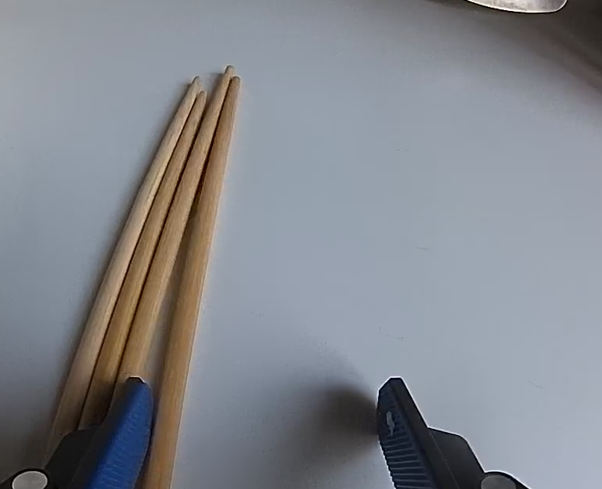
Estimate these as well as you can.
<question>Where in the image can you see any loose chopsticks?</question>
<answer>168,252</answer>
<question>Checking: how far is the point at 531,289 from my camera right now? In centimetres, please. No need to be exact.</question>
<answer>15</answer>
